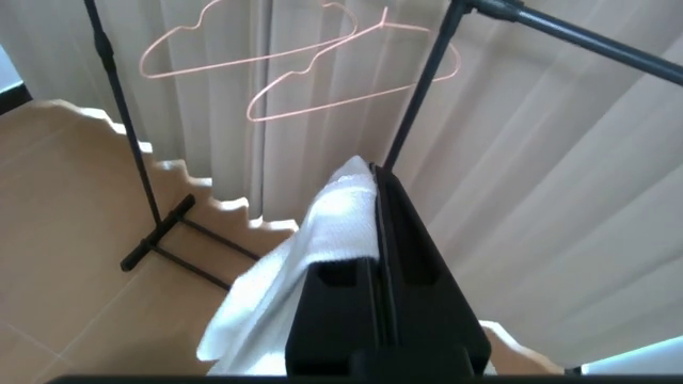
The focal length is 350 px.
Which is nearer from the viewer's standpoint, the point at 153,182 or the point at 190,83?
the point at 190,83

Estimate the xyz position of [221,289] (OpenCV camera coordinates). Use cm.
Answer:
(-46.2, 37.3, 134.6)

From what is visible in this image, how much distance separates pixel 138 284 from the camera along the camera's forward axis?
1303mm

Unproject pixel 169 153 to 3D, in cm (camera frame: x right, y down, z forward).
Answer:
(-78.7, -18.7, 158.8)

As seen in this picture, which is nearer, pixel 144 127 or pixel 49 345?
pixel 49 345

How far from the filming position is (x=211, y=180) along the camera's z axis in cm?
146.7

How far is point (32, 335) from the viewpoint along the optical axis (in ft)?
3.740

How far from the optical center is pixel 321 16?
85.6 centimetres

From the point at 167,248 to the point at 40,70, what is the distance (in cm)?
109.7

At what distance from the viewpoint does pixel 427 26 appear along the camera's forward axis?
0.753m

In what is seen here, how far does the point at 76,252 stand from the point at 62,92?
2.934 ft

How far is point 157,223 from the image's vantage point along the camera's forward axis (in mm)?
1395

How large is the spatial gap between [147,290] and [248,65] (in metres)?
0.909

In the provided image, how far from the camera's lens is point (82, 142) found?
65.67 inches

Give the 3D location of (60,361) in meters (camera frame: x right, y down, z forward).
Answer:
(-0.910, 0.544, 1.114)

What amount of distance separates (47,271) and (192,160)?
0.662m

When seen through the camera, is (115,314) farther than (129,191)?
No

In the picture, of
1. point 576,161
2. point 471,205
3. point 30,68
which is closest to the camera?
point 576,161

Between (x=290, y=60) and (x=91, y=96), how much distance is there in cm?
125.2

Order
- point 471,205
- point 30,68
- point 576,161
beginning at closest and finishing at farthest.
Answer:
1. point 576,161
2. point 471,205
3. point 30,68

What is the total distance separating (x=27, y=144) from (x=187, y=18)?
1.202m

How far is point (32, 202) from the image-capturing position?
56.06 inches

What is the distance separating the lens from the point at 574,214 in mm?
916
